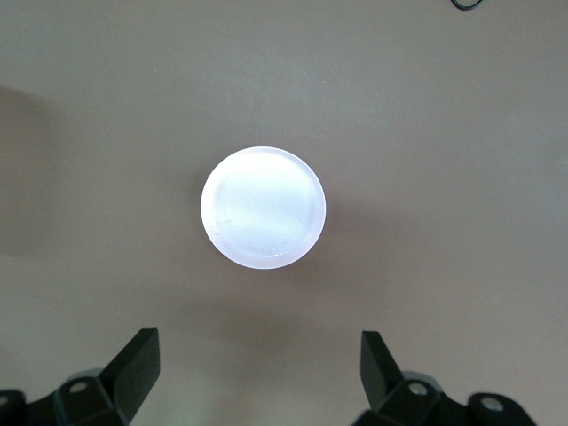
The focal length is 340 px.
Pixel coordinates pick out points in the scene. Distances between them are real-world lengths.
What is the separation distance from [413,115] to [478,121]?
9.6cm

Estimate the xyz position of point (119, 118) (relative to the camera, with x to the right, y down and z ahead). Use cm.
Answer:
(-24.5, -14.1, 50.1)

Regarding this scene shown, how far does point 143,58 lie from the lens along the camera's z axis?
482 mm

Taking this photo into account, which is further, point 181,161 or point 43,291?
point 43,291

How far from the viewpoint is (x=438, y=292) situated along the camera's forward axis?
551 mm

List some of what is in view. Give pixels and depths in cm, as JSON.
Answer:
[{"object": "pink plate", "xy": [264, 208], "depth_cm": 52.3}]

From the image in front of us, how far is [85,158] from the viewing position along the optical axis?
51.4 centimetres

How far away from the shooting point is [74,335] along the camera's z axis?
0.579 m

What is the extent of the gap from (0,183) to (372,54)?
58.9 cm

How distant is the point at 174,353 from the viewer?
58.3 centimetres

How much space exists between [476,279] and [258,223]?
14.08 inches

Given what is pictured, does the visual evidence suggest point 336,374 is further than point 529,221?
Yes

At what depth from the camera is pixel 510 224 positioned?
0.525 meters

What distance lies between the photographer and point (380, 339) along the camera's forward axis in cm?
13.5

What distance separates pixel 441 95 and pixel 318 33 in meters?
0.195

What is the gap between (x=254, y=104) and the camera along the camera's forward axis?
1.620ft

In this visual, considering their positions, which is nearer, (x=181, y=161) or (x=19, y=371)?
(x=181, y=161)

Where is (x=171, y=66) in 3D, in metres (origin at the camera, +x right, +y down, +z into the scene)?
(-0.162, -0.210, 0.484)
